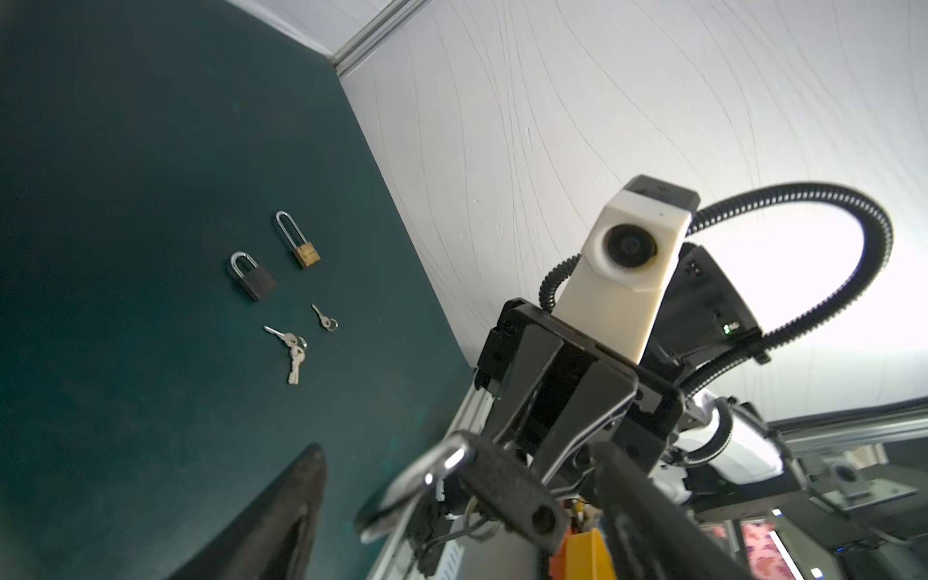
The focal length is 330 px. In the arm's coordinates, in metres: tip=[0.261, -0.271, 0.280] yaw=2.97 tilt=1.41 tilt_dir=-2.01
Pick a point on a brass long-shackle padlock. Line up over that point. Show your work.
Brass long-shackle padlock: pixel (301, 245)
Spot straight below the gripper: (66, 559)
Offset right in the image: about 0.034 m
Offset up in the image: about 0.300 m
Image right, in the arm's axes = (cos(yaw), sin(yaw)) = (cos(2.97), sin(2.97)) = (-0.985, 0.171)
Image up, in the arm's axes = (-sin(yaw), cos(yaw)) = (-0.171, -0.985)
Move = offset right * image right + offset up * image up = 0.034 * (-0.985, 0.171) + 0.300 * (-0.171, -0.985) = (-0.085, -0.290) m
Goal = tip + move = (0.261, -0.271) + (-0.085, -0.290) = (0.176, -0.561) m
Distance to move = sqrt((-0.085)^2 + (-0.290)^2) = 0.302 m
Lined up already (within 0.02 m)? 0.302 >= 0.02, so no
